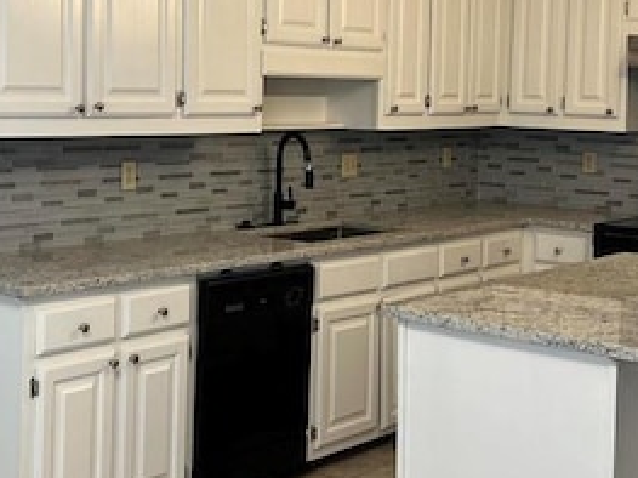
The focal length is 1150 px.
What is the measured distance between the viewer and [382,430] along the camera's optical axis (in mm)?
4767

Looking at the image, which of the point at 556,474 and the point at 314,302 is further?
the point at 314,302

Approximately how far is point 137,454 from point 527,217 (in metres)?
2.57

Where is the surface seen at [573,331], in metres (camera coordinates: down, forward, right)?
(0.21, 2.79, 0.60)

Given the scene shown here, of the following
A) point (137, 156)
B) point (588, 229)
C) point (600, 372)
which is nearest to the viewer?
point (600, 372)

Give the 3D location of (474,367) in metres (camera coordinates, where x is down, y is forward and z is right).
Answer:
(0.32, 2.95, 0.39)

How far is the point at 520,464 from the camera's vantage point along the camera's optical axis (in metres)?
2.90

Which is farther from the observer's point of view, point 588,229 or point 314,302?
point 588,229

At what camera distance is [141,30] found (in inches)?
152

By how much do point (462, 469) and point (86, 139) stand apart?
1.92 meters

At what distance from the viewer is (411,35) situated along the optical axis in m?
5.10

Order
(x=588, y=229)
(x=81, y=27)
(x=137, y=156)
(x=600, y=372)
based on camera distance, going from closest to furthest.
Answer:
(x=600, y=372), (x=81, y=27), (x=137, y=156), (x=588, y=229)

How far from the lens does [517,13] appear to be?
18.6 ft

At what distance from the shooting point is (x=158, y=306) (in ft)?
12.1

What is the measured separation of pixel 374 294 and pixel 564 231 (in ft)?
4.17

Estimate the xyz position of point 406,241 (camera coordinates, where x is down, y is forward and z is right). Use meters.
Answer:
(0.01, 4.71, 0.35)

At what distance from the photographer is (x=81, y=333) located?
3.44m

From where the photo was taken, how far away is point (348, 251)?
14.5 feet

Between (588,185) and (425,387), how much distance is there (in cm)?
312

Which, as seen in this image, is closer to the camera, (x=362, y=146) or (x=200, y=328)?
(x=200, y=328)

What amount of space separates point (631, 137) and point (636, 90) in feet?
1.00

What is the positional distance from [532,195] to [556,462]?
3.42 meters

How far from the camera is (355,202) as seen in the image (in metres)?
5.43
